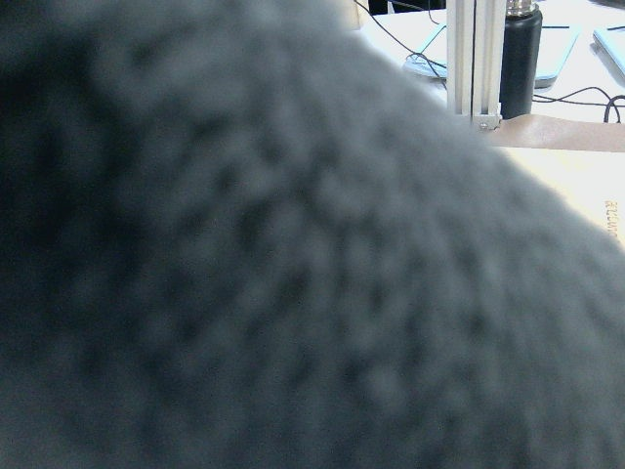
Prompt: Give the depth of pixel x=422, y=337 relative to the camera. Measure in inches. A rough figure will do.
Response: Roughly 2 inches.

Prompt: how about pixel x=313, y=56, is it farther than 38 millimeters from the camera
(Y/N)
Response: Y.

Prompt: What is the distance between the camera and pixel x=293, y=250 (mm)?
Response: Roughly 55 millimeters.

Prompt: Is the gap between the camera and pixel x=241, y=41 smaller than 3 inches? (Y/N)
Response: Y.

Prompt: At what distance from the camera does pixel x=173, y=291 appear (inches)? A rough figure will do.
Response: Roughly 2 inches.

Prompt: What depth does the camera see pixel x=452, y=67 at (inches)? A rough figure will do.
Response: Roughly 22 inches.

